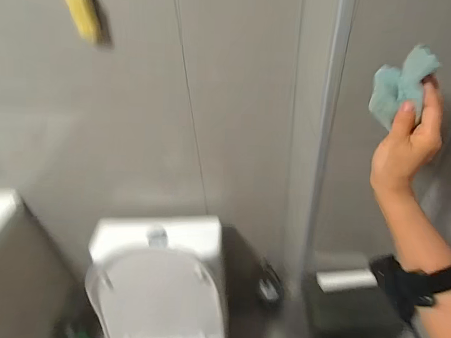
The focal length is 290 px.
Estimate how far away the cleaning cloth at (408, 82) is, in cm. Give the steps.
Endpoints: (419, 44), (388, 131)
True span ≈ 11.6 cm
Apparent span = sqrt((419 - 388)^2 + (131 - 44)^2) = 92 px
Distance = focal length * true span / apparent span = 290 * 11.6 / 92 = 36.6 cm
